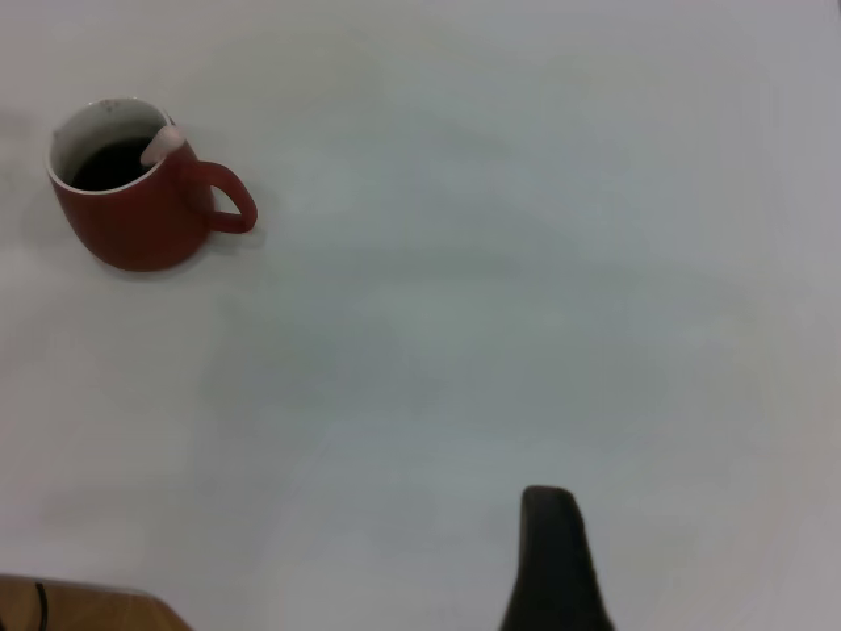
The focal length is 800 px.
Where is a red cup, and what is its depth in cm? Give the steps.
Position in the image: (147, 224)
Endpoints: (67, 218), (195, 154)
Apparent size = √((195 − 67)² + (218 − 154)²) = 143 px
Physical size ≈ 9.1 cm
Depth = focal length × physical size / apparent size = 800 × 9.1 / 143 = 50.9 cm
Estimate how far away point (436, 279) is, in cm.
56.2
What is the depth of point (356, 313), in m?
0.549
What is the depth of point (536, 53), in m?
0.668
